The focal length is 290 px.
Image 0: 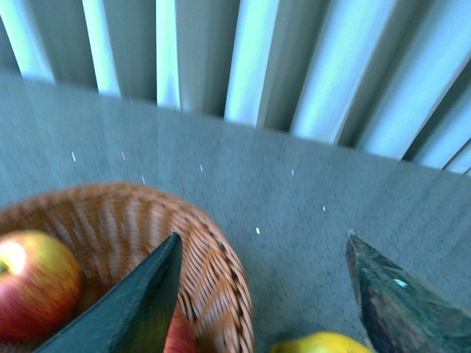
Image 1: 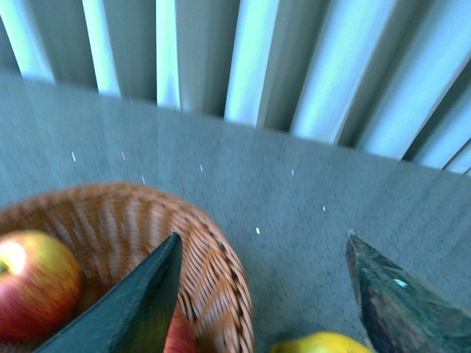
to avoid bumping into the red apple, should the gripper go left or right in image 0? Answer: right
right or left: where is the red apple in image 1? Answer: left
